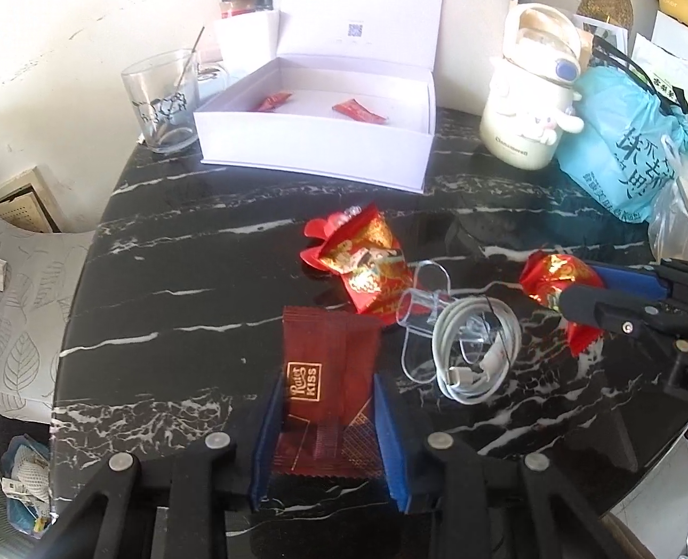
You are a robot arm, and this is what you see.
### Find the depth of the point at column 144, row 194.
27.1 centimeters.

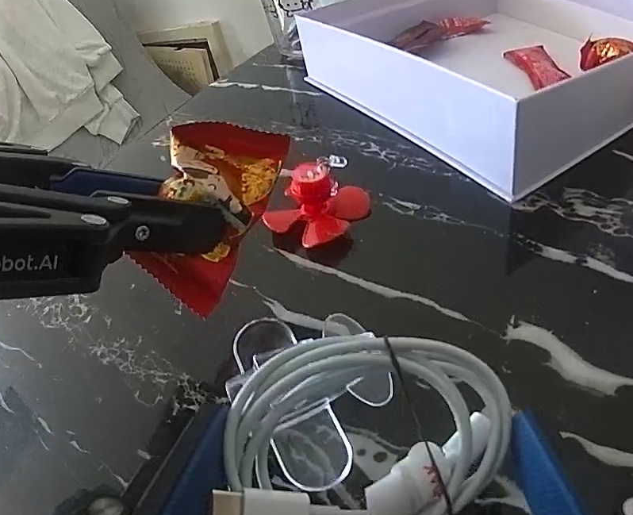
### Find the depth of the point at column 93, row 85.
85.1 centimeters.

